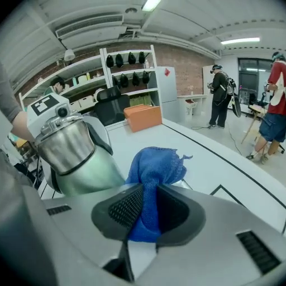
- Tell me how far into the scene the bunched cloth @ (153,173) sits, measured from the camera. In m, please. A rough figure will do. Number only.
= 0.09
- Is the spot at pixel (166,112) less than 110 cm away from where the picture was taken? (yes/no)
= no
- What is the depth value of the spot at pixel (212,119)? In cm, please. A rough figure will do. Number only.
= 167
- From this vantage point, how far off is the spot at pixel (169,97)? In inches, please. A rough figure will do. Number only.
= 76
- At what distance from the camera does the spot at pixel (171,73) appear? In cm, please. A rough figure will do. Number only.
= 165
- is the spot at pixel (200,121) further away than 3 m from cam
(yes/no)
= no
